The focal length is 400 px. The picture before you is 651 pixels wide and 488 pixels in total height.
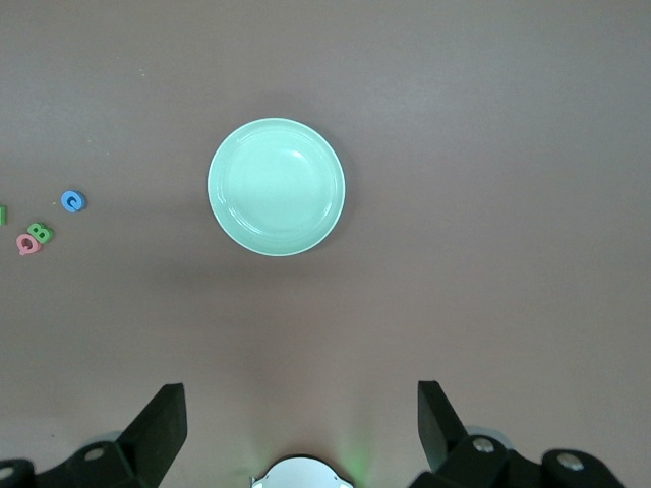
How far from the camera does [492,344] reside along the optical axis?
0.640 m

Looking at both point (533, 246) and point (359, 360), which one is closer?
point (533, 246)

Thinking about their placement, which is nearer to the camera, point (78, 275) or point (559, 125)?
point (559, 125)

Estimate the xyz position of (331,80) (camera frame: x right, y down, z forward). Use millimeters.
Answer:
(5, -231, 549)

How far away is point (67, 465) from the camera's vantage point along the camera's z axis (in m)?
0.100

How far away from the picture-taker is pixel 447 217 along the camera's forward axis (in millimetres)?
591

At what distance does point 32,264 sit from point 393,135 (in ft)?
1.998

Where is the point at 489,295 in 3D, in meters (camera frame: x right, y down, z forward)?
(0.256, 0.079, 0.620)

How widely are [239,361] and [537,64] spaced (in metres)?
0.636

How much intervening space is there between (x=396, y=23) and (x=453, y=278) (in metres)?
0.375

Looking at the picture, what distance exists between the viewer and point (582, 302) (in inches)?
24.29

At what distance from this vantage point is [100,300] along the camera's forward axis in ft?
2.117

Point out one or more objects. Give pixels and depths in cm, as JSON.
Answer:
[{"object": "mint plate", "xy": [277, 186], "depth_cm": 58.5}]

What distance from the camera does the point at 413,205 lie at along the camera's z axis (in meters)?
0.589

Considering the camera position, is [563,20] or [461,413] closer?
[563,20]

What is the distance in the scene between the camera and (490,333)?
2.087ft

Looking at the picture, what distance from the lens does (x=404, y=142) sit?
0.566 m

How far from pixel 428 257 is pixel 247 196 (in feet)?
0.955
